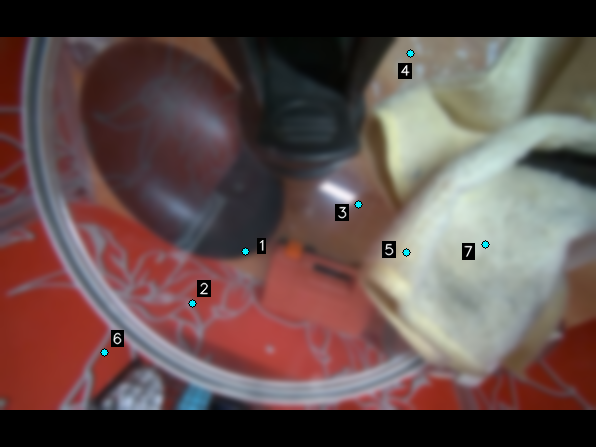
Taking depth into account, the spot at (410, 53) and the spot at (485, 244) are 28.5 centimeters apart.
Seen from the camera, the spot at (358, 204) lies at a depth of 39.5 centimeters.
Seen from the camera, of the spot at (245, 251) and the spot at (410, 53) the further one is the spot at (245, 251).
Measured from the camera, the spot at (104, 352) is 36.8 centimeters away.
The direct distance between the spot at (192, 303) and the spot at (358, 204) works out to 42.4 centimeters.
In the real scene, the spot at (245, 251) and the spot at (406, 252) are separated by 35.6 centimeters, point to point.
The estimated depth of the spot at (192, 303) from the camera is 48.4 centimeters.
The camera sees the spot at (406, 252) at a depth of 8.2 centimeters.
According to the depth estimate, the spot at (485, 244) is 8.4 centimeters from the camera.
